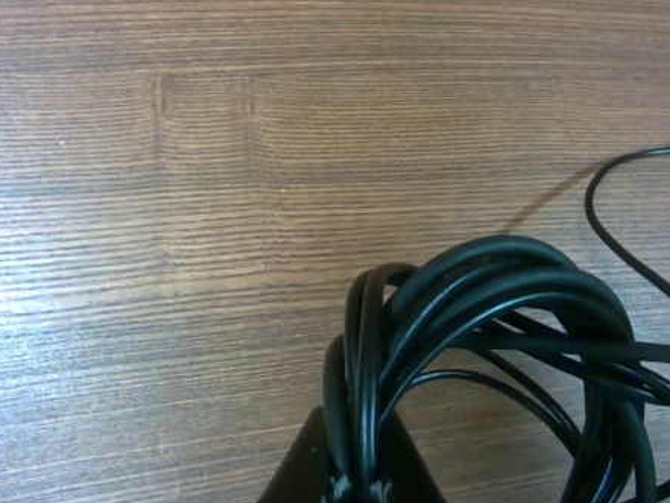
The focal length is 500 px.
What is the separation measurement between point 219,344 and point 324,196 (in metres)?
0.074

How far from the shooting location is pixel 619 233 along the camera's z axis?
0.231 m

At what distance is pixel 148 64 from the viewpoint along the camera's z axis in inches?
8.31

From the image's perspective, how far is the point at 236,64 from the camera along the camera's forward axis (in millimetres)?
217

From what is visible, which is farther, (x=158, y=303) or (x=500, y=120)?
(x=500, y=120)

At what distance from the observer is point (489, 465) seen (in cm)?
20.2

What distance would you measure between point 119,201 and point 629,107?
24.6 centimetres

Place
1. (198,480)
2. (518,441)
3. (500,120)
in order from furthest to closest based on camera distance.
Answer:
(500,120) > (518,441) > (198,480)

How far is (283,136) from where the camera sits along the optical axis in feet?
0.702

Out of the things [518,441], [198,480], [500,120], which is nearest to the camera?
[198,480]

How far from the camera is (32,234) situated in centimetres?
19.2

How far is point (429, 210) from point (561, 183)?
6.9cm

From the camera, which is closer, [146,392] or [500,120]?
[146,392]

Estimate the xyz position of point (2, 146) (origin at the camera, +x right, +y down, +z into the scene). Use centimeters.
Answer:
(-12.9, -4.1, 19.7)

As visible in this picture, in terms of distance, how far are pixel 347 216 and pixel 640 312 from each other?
146 millimetres

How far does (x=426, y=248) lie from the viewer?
0.703 feet

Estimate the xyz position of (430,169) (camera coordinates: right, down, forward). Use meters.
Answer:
(0.043, -0.037, 0.221)

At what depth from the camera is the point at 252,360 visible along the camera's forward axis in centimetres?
19.6

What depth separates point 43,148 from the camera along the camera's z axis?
0.652 ft

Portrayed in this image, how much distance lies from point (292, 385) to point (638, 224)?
0.597ft

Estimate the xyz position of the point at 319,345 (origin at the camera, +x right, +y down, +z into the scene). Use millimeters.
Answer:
(-6, 38, 200)

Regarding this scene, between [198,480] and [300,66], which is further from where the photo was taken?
[300,66]

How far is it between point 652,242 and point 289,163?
179mm
